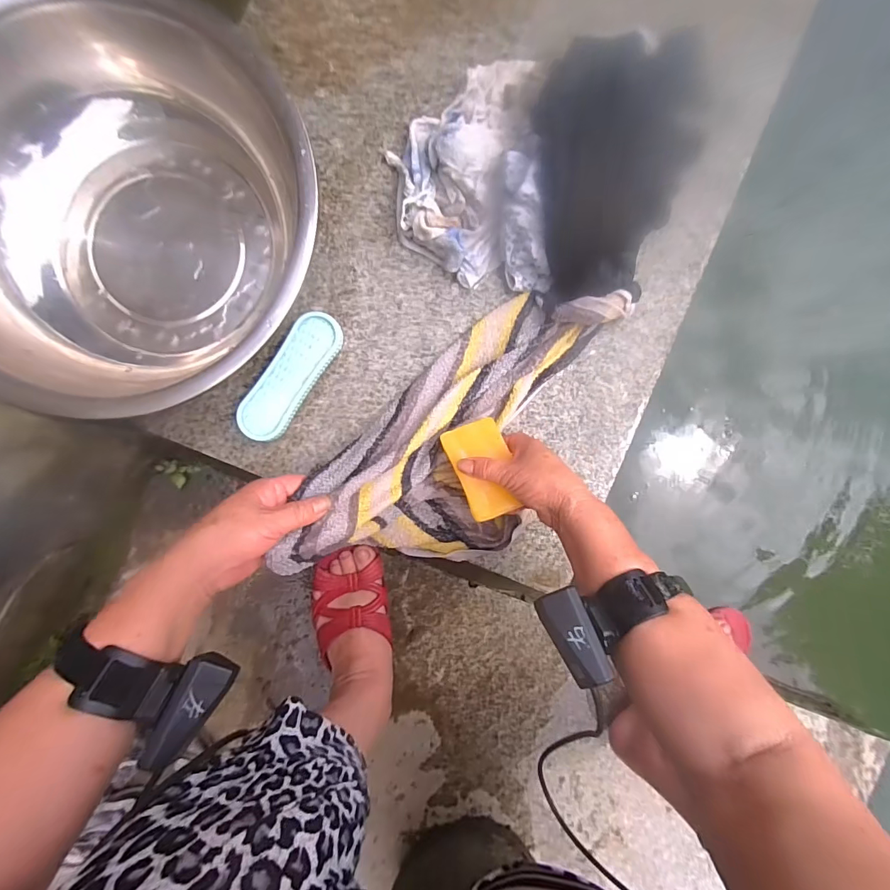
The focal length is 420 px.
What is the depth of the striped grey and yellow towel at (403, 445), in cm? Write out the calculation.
Edges: (291, 575), (592, 297)
Physical span across the view ≈ 44.1 cm
Span in pixels = √((592 - 291)² + (575 - 297)²) = 410 px
Distance = focal length × physical span / span in pixels = 420 × 44.1 / 410 = 45.2 cm
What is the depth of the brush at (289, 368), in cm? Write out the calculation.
Edges: (331, 316), (248, 438)
Physical span across the view ≈ 16.4 cm
Span in pixels = √((331 - 248)² + (438 - 316)²) = 148 px
Distance = focal length × physical span / span in pixels = 420 × 16.4 / 148 = 46.5 cm
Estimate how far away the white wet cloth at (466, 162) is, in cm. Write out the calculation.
Edges: (469, 67), (469, 288)
Physical span across the view ≈ 23.3 cm
Span in pixels = 288 - 67 = 221 px
Distance = focal length × physical span / span in pixels = 420 × 23.3 / 221 = 44.3 cm
